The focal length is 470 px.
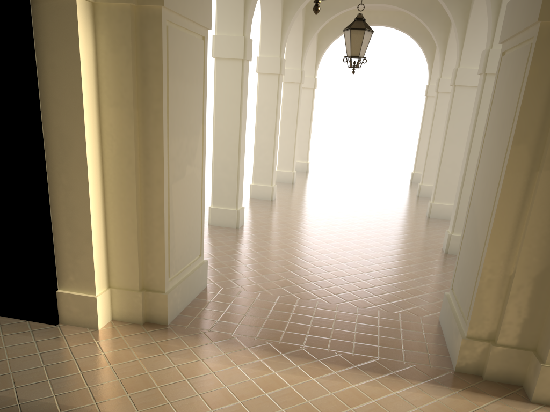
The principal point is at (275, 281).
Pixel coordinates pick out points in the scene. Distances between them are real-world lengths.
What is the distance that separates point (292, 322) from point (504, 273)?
8.69 ft

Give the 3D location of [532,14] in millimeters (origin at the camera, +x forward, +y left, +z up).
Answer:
(4341, -2377, 2460)

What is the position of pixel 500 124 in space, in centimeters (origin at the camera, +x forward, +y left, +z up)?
(508, -243, 169)

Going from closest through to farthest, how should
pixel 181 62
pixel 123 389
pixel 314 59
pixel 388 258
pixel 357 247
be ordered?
1. pixel 123 389
2. pixel 181 62
3. pixel 388 258
4. pixel 357 247
5. pixel 314 59

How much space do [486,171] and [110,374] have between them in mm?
4697

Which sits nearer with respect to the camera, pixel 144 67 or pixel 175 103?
pixel 144 67

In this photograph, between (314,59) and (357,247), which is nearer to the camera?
(357,247)

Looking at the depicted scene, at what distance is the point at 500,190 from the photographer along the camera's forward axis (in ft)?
15.5

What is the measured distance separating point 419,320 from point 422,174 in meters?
11.7

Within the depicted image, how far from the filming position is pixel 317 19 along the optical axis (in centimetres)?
1603

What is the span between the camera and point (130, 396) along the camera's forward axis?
4.51m

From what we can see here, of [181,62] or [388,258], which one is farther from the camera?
[388,258]

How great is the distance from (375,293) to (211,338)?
3057mm

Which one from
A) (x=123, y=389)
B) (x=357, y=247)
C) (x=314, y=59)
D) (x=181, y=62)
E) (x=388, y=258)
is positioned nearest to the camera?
(x=123, y=389)

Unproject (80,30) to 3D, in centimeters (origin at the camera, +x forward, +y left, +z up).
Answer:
(467, 193, 249)

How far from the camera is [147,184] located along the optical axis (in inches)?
215

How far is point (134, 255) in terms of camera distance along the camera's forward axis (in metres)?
5.68

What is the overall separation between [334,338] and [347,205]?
9203 millimetres

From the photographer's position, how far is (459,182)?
9.85 meters

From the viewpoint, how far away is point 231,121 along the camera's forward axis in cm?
1014

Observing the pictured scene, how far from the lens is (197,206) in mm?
6580

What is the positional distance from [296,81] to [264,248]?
975 centimetres

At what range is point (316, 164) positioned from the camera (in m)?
24.7
